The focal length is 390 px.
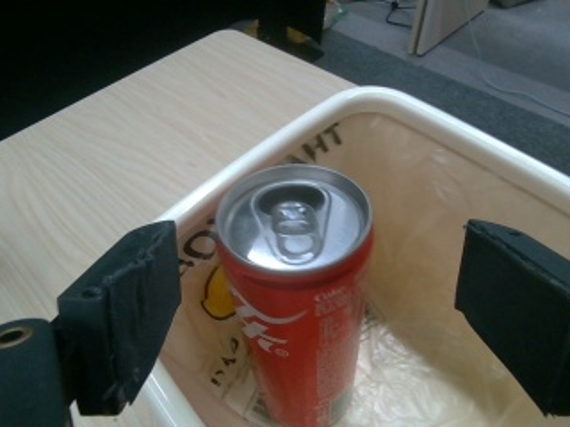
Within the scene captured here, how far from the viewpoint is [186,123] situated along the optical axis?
16.03 inches

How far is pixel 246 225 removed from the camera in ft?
0.45

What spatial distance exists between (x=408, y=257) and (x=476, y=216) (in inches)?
2.23

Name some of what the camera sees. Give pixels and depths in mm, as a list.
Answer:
- white bin (476,161): 165 mm

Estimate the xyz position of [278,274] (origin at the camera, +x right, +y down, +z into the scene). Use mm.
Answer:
(-2, 20, 124)

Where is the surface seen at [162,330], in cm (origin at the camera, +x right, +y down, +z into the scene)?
(-2.7, 2.5, 8.4)

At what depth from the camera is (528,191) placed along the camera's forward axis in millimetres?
155

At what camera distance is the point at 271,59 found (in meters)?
0.47

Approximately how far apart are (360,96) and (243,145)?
0.22 metres

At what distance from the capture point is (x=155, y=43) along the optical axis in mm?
1029

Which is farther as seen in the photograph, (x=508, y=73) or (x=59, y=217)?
(x=508, y=73)

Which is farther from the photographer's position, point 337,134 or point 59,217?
point 59,217

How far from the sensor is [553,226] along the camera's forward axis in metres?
0.16

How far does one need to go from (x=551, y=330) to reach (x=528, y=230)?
113mm

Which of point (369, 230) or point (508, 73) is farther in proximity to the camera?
point (508, 73)

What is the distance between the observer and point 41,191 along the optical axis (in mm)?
358

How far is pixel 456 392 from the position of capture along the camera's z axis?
233 mm
